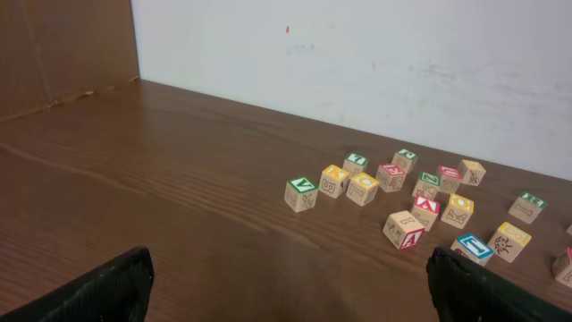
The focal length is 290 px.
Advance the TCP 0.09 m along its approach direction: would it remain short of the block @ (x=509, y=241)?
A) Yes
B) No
A
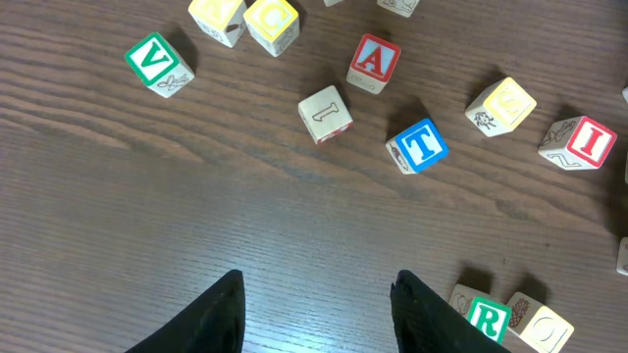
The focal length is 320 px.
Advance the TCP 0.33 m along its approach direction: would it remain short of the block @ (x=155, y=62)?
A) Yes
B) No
B
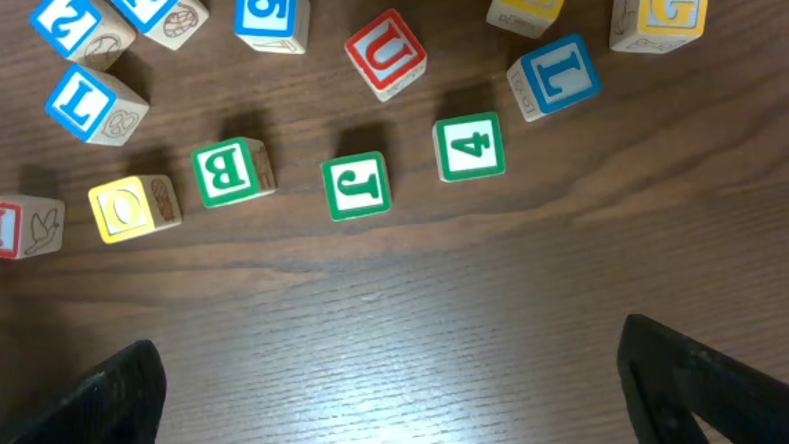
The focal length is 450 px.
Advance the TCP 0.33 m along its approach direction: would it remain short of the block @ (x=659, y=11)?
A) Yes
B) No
B
